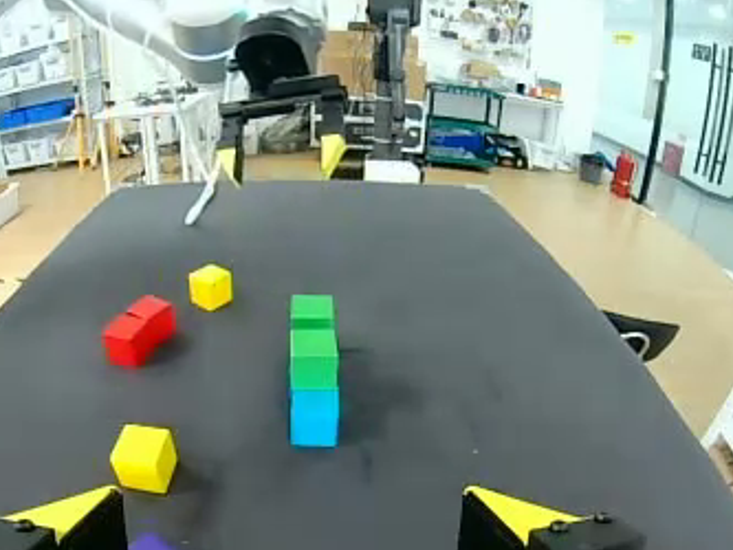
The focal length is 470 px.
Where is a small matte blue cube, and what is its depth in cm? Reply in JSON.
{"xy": [311, 408], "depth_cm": 29.5}
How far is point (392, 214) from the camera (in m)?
0.66
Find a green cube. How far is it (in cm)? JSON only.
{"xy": [311, 346], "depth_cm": 30.0}
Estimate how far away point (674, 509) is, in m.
0.24
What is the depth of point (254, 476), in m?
0.28
